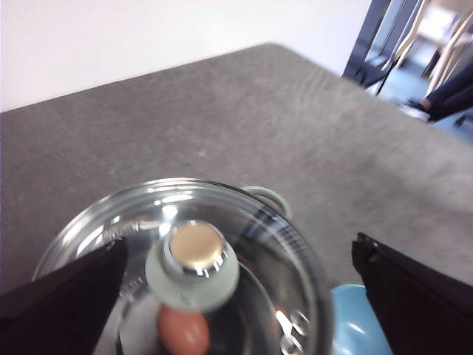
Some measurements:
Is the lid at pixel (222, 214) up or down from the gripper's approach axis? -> It's down.
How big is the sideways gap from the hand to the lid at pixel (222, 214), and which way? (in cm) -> About 2.2 cm left.
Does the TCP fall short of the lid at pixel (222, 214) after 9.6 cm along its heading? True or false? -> true
